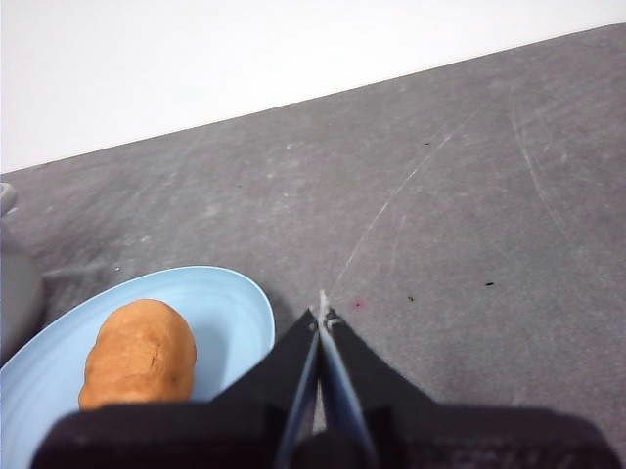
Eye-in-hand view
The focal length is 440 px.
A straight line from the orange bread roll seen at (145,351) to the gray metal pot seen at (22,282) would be 17.4 centimetres long.
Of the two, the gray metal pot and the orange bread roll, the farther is the gray metal pot.
